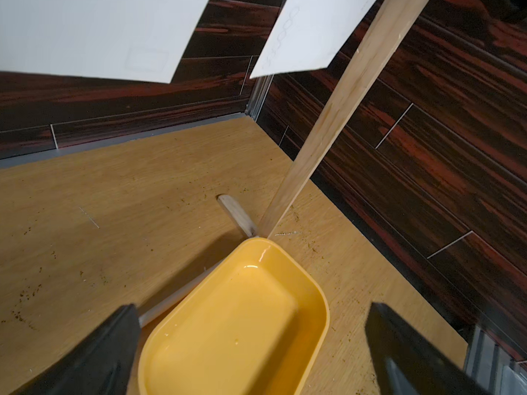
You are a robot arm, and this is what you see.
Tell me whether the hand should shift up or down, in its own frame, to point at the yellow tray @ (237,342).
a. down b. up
a
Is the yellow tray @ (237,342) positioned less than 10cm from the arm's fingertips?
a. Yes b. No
b
